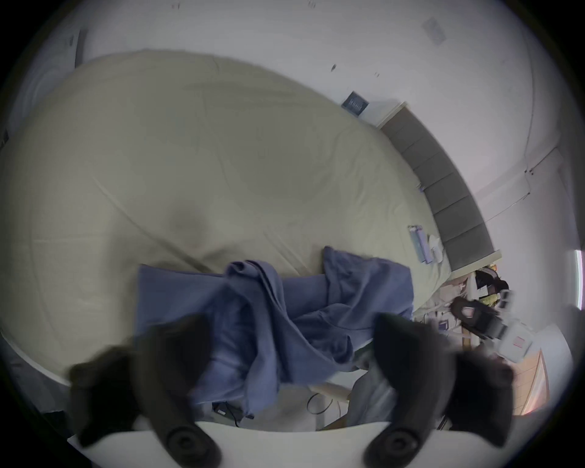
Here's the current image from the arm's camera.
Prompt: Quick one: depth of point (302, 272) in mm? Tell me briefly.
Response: Estimated at 273 mm.

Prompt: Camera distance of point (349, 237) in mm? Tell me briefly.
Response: Roughly 385 mm from the viewpoint.

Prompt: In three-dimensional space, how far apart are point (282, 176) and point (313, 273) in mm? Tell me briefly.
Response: About 204 mm.

